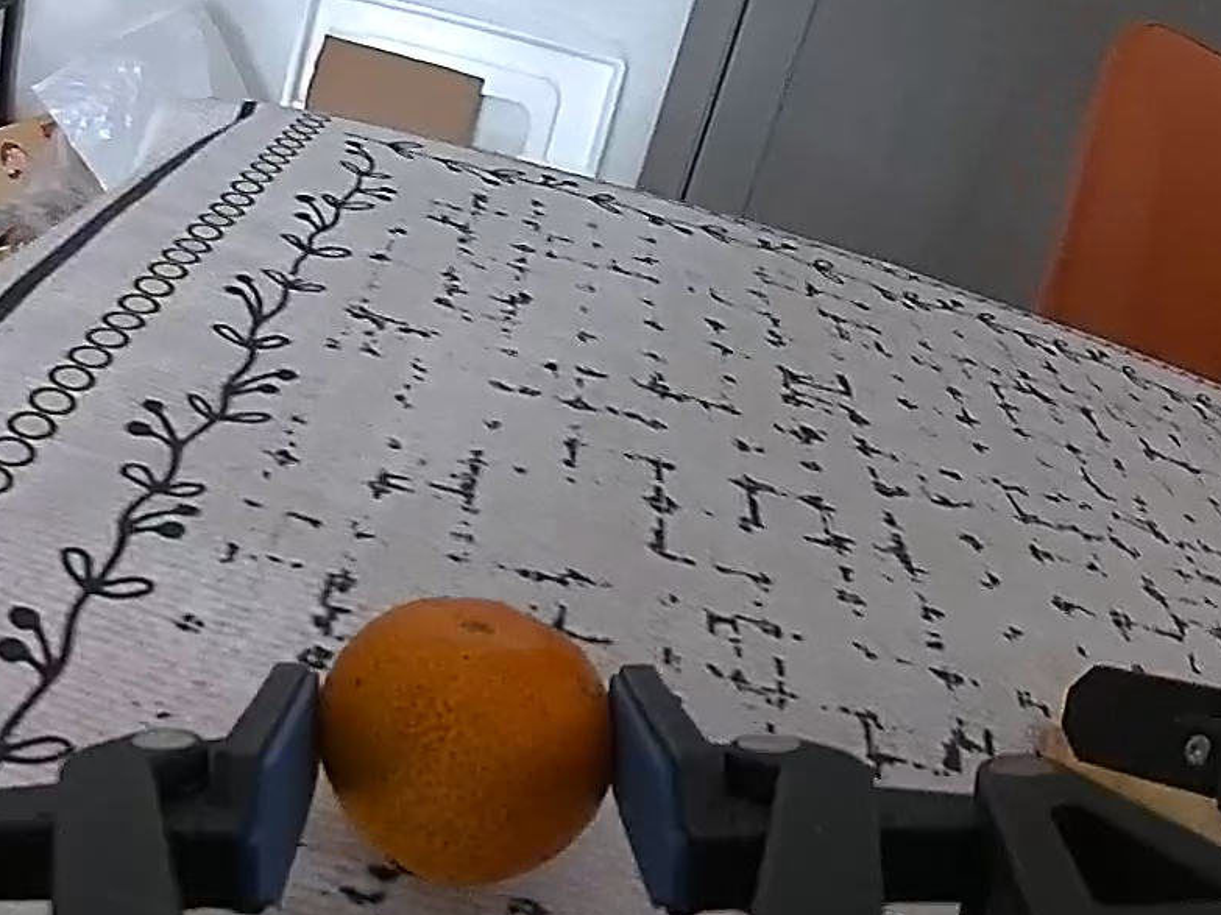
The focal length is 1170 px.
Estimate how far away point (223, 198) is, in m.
0.37
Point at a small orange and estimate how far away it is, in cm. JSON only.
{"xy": [460, 714], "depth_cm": 13.3}
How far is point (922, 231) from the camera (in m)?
1.67
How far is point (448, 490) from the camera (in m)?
0.26
